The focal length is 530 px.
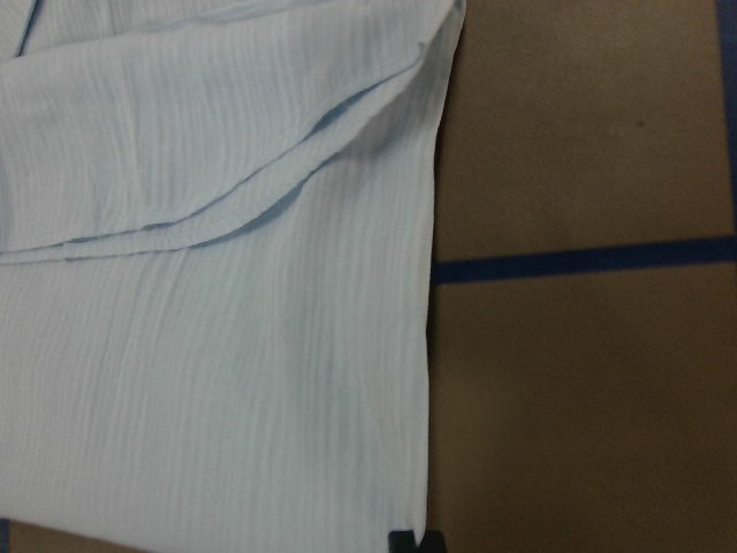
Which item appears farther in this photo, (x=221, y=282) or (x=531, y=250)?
(x=221, y=282)

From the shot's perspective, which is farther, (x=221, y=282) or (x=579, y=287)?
(x=221, y=282)

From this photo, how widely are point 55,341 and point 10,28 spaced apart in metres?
0.178

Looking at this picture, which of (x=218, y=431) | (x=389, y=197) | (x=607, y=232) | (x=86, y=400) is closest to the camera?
(x=607, y=232)

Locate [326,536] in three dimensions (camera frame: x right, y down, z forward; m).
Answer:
(-0.018, 0.109, 0.223)

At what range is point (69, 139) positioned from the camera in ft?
0.937

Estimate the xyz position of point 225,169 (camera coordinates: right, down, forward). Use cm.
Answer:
(-7.0, -5.0, 25.6)

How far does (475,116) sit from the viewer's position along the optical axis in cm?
22.3

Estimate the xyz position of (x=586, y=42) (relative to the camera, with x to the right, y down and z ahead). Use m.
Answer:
(0.085, -0.092, 0.209)

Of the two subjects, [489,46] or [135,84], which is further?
[135,84]

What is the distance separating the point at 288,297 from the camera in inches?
9.31

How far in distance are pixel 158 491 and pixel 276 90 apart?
0.202m

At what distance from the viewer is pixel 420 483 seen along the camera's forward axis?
0.689ft

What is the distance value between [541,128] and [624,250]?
0.191 ft

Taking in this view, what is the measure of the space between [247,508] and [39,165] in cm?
21.5

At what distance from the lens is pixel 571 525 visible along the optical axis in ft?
0.699

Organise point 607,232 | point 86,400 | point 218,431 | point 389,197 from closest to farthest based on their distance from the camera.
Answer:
point 607,232
point 389,197
point 218,431
point 86,400

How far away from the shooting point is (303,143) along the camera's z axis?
0.788 ft

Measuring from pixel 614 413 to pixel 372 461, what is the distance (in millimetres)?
98

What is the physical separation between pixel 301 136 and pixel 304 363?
10.2 centimetres

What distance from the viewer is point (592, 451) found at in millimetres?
210

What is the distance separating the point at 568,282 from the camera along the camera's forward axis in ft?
0.696

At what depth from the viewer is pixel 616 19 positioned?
0.206 meters
